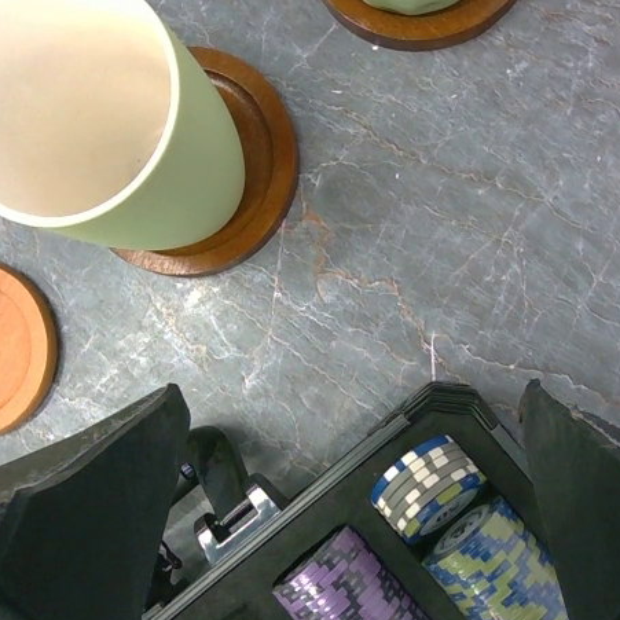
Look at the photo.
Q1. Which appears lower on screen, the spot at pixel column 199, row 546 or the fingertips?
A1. The spot at pixel column 199, row 546

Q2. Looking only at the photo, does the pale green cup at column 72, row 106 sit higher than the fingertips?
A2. Yes

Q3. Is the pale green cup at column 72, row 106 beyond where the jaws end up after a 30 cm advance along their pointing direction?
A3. No

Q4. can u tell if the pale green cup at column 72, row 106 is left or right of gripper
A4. left

